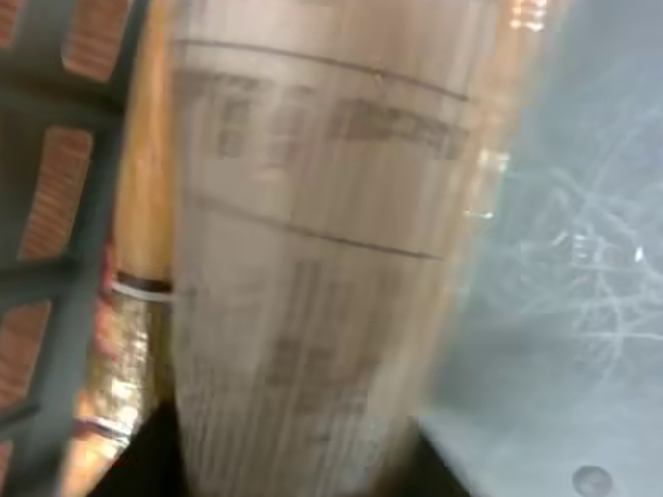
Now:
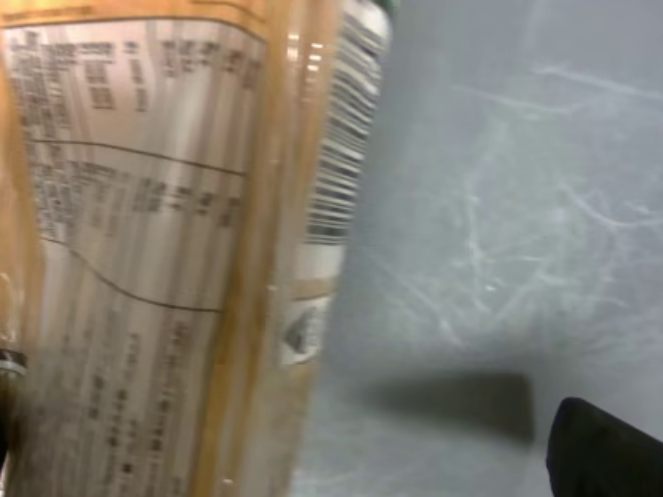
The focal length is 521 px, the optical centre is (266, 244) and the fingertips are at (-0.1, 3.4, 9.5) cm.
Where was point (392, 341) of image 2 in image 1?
[574, 269]
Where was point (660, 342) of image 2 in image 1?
out of view
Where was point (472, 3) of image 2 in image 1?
out of view
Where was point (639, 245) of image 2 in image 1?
out of view
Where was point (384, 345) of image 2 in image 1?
[564, 275]
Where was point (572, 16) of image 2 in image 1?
out of view
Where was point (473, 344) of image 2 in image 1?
out of view
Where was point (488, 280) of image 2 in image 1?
out of view
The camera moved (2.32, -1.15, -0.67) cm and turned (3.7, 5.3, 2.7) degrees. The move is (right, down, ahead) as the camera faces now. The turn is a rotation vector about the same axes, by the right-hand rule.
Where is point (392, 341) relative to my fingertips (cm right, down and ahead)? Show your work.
Match in image 1: (574, 269)
Lens distortion: small
With the camera's turn undone = (574, 269) rotated by (-3.7, -5.3, -2.7) degrees = (515, 288)
Disparity in x = 515 - 392 = 123 px
Pixels from centre = 515 - 266 = 249 px
Depth = (focal length * move right - pixels from centre * move ahead) / disparity = (521 * 2.32 - 249 * (-0.67)) / 123 = (1208.72 - (-166.83)) / 123 = 1375.55 / 123 = 11.2 cm
Right of the camera = (x - centre x) * depth / focal length = (392 - 266) * 11.2 / 521 = 2.7 cm
Down from the camera = (y - centre y) * depth / focal length = (341 - 244) * 11.2 / 521 = 2.1 cm
Offset = (right, down, depth) - fingertips = (2.7, 2.1, 11.2) - (-0.1, 3.4, 9.5) = (2.8, -1.3, 1.7) cm
If I closed now, would that point be between the fingertips? no
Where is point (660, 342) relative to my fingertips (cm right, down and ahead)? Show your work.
Match in image 1: out of view, so can't triangulate
Depth by eye ~ 10.0 cm
Right of the camera = (x - centre x) * depth / focal length = (660 - 266) * 10.0 / 521 = 7.6 cm
Down from the camera = (y - centre y) * depth / focal length = (342 - 244) * 10.0 / 521 = 1.9 cm
Offset = (right, down, depth) - fingertips = (7.6, 1.9, 10.0) - (-0.1, 3.4, 9.5) = (7.7, -1.5, 0.5) cm
If I closed now, would that point be between the fingertips? no
